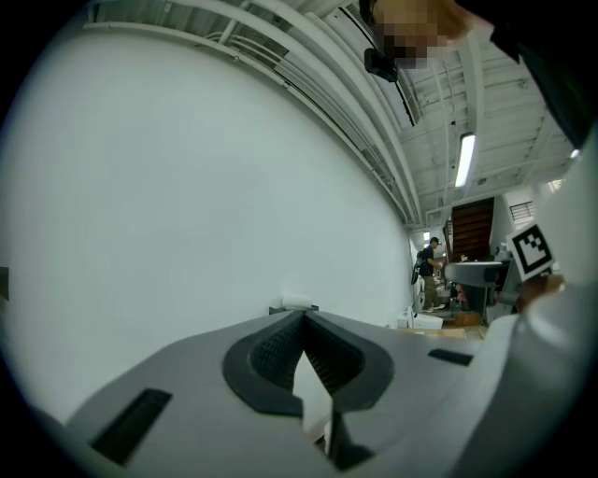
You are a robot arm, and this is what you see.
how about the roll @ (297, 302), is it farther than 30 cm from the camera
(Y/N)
Y

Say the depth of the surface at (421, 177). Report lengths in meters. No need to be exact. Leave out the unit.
1.97

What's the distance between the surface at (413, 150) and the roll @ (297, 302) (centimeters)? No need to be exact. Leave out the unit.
248

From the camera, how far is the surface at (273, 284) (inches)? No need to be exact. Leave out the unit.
19

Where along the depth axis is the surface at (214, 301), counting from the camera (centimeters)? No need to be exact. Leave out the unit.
35

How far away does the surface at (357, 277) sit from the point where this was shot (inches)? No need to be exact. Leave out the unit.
36

